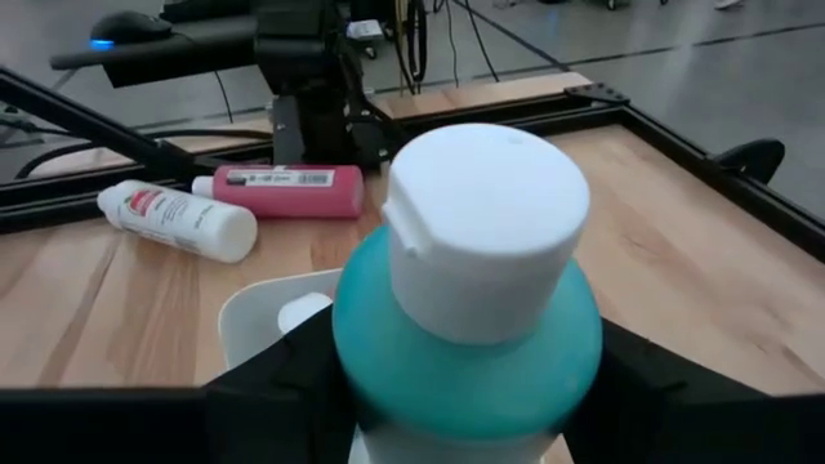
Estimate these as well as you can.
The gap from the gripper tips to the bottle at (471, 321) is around 5.0 cm.
